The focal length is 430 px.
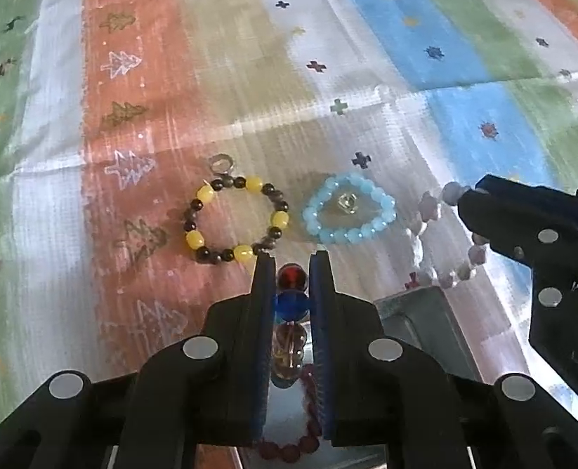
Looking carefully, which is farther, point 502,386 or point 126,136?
point 126,136

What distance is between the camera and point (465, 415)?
7.0 cm

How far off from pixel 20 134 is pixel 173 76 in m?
0.161

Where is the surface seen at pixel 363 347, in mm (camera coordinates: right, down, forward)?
(15, 23, 85)

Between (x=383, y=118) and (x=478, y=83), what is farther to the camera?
(x=478, y=83)

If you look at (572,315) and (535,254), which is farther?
(535,254)

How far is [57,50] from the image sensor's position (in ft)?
1.272

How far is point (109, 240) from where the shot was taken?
30.9 cm

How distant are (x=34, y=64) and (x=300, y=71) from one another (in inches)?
11.32

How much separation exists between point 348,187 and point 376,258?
0.207ft

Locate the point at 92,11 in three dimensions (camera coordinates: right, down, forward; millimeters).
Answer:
(-232, -250, 415)

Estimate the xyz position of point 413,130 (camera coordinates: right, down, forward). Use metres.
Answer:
(0.113, -0.092, 0.372)

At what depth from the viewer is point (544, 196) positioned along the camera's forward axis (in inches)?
5.46

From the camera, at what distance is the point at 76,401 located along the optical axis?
0.066 metres

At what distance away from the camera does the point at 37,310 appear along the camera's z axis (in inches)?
10.89

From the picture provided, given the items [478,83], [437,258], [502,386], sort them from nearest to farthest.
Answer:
[502,386]
[437,258]
[478,83]

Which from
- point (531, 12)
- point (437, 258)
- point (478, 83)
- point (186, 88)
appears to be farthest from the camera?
point (531, 12)

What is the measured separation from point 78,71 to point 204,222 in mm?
219

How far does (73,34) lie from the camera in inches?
15.72

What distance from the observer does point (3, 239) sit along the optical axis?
295mm

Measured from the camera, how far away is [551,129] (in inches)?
15.53

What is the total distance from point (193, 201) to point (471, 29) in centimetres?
39.4

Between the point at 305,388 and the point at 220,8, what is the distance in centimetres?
39.6
